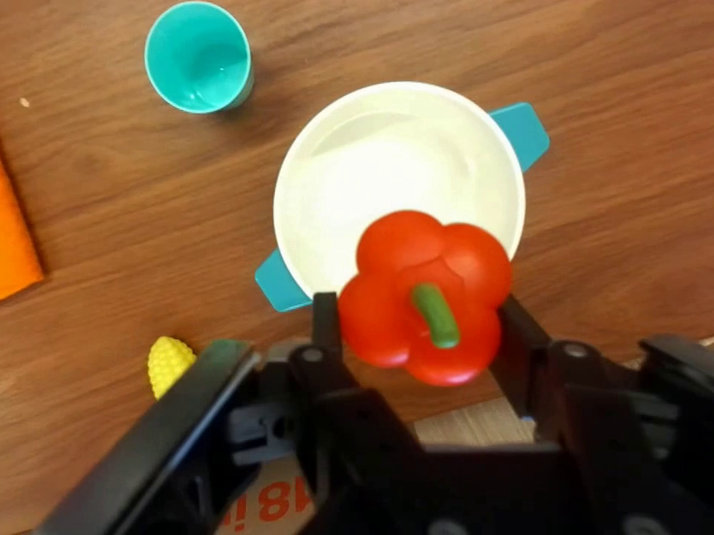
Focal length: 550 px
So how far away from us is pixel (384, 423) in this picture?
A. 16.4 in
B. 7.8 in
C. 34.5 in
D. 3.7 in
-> D
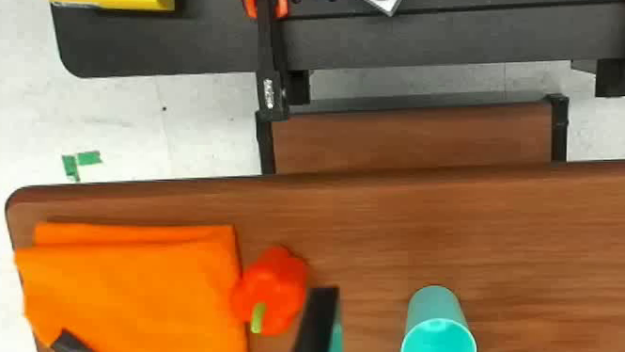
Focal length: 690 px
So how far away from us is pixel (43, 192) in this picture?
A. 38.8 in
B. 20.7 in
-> B
